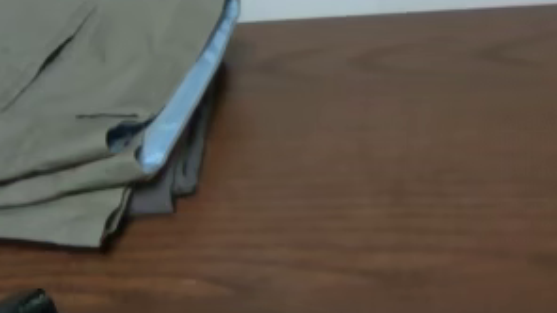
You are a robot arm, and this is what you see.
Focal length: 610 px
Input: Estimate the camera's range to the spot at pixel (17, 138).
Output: 39.7 centimetres
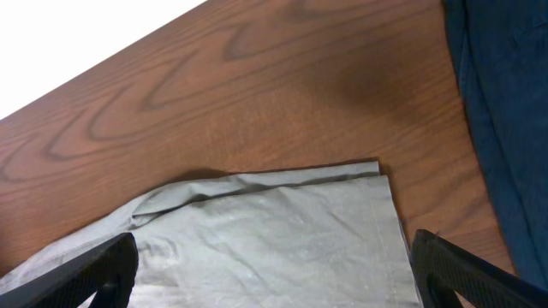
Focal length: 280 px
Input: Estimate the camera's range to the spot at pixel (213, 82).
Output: 33.7 centimetres
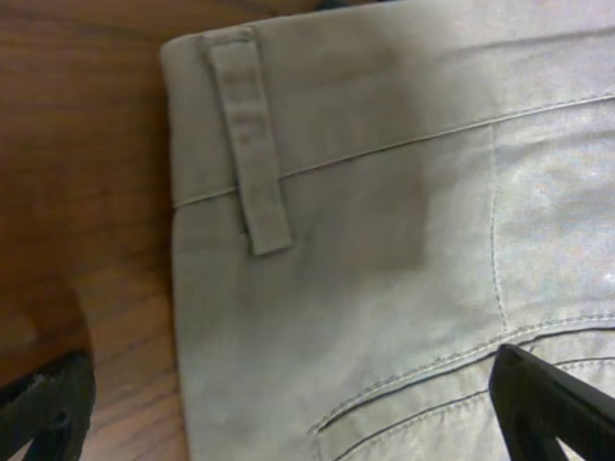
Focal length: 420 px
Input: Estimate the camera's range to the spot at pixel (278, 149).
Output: 11.8 centimetres
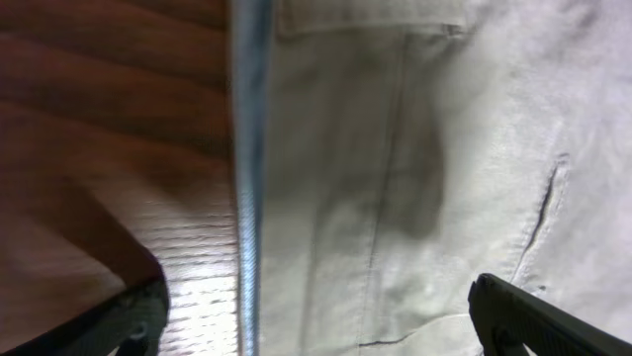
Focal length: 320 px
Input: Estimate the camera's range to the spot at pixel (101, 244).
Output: 9.0 centimetres
